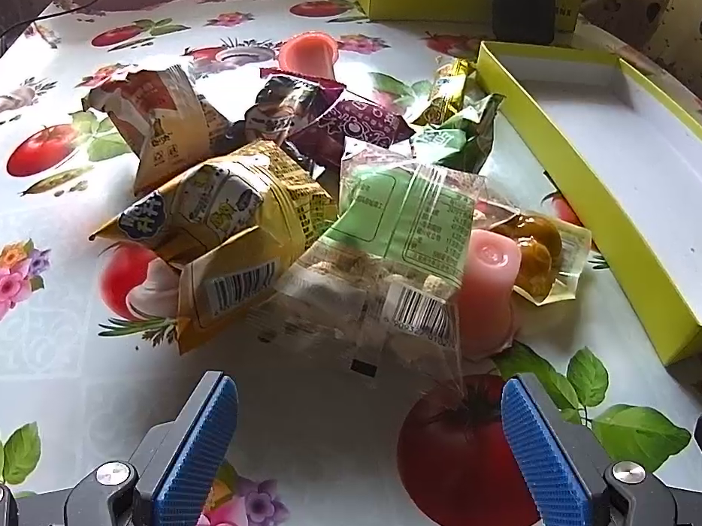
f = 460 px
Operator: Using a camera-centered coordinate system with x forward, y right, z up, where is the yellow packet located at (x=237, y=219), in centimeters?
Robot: [17.2, -4.9, 1.6]
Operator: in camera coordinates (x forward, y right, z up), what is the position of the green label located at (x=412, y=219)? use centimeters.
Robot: [15.7, 1.6, 1.4]
